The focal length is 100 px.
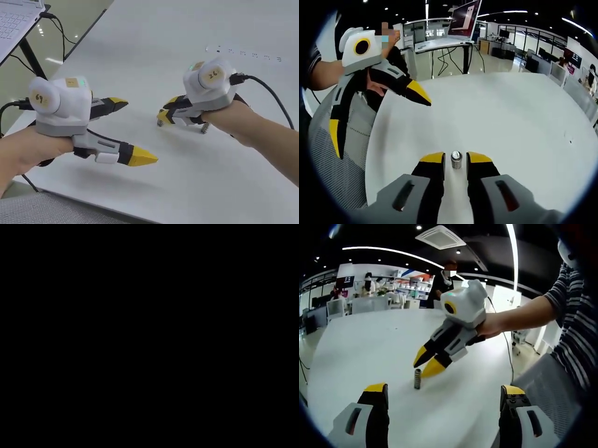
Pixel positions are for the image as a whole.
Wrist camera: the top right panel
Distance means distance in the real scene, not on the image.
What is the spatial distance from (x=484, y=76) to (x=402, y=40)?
4954mm

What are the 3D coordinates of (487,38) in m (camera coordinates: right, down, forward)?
(1.761, -3.658, 3.795)

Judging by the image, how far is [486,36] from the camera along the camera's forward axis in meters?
3.85

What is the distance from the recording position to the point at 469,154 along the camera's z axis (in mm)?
103

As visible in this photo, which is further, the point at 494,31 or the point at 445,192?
the point at 494,31

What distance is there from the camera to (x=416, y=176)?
2.28 inches

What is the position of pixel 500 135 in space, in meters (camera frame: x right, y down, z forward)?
(0.111, 0.058, 0.201)

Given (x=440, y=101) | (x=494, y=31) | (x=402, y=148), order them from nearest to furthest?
(x=402, y=148) < (x=440, y=101) < (x=494, y=31)

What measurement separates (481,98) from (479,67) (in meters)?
2.61

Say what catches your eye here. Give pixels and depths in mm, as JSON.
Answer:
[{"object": "spring", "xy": [456, 161], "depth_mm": 117}]

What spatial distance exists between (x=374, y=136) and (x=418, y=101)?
18.7 cm

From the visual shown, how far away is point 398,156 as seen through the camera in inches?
6.67

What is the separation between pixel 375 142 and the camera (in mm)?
189

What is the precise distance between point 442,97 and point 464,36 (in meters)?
0.34

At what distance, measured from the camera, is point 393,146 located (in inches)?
7.34

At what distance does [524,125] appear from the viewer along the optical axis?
0.700ft

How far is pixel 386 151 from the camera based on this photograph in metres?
0.17

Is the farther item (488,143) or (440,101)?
(440,101)
